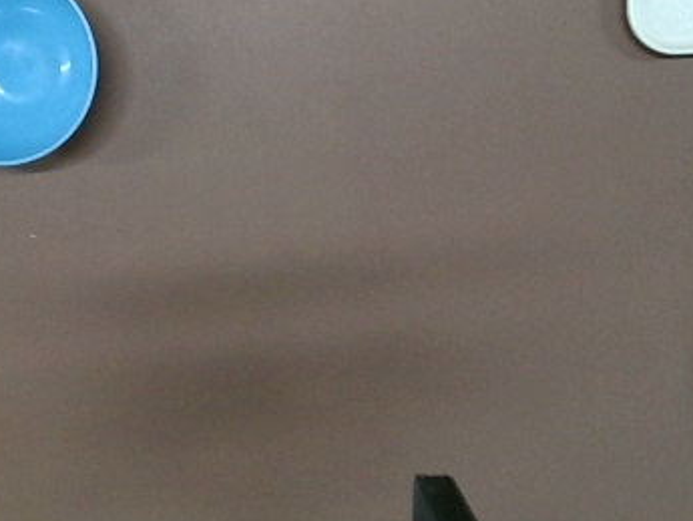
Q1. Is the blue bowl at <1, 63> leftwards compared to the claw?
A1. yes

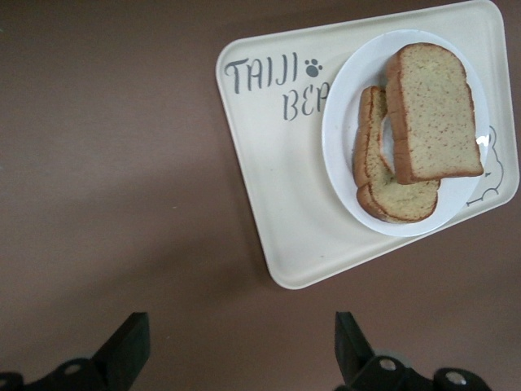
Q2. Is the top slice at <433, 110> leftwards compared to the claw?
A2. no

